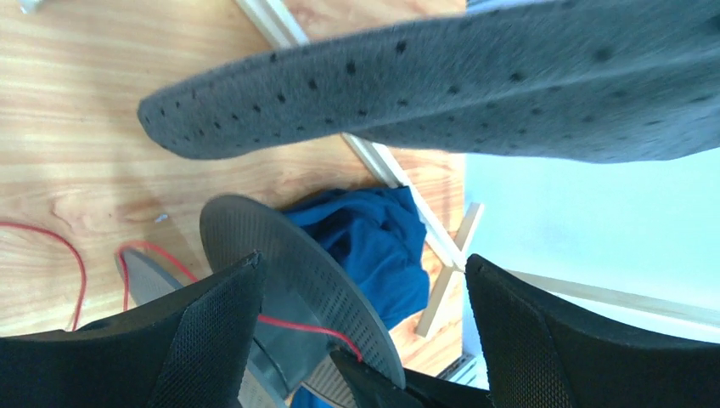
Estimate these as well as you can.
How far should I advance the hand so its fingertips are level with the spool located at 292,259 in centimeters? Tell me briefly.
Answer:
Around 3.6 centimetres to go.
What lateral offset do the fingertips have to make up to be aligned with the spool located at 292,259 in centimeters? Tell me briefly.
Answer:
Just about 4.5 centimetres left.
